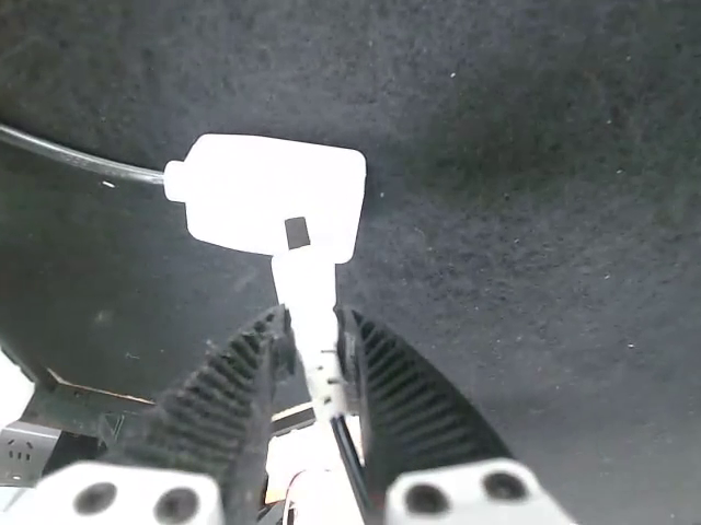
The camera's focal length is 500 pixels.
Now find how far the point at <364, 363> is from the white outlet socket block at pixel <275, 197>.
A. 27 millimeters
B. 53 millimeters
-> B. 53 millimeters
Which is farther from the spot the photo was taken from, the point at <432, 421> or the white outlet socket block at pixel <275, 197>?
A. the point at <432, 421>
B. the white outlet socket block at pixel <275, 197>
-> B. the white outlet socket block at pixel <275, 197>
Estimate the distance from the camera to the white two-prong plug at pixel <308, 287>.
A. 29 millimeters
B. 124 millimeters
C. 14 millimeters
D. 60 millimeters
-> B. 124 millimeters
